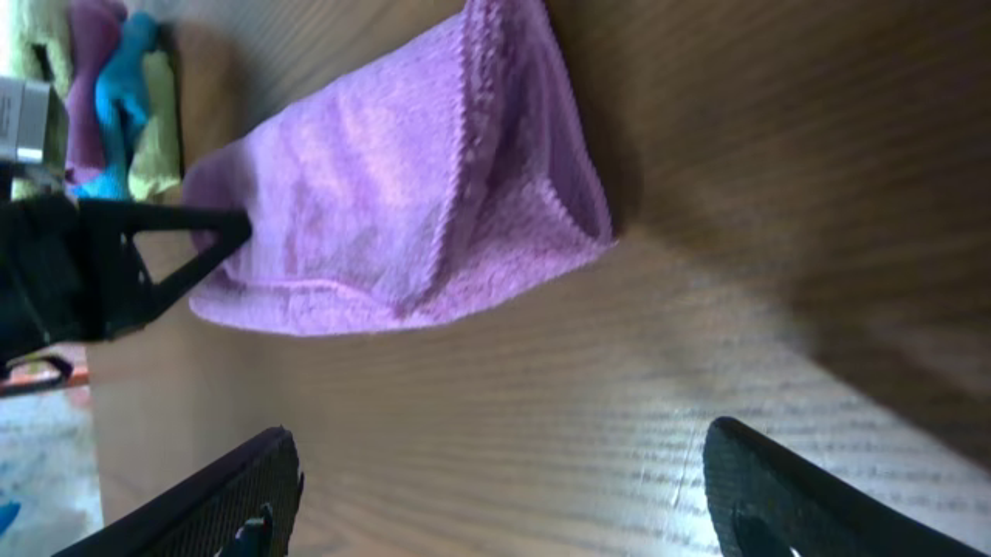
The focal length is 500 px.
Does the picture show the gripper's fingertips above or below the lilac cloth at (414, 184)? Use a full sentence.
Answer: In the picture, the gripper's fingertips are below the lilac cloth at (414, 184).
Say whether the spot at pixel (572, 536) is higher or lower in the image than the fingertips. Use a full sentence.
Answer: In the image, the spot at pixel (572, 536) appears lower than the fingertips.
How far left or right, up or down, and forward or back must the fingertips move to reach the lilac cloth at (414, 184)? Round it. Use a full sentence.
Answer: Reaching the lilac cloth at (414, 184) means the fingers travel 3 cm to the left, 3 cm up and 11 cm forward.
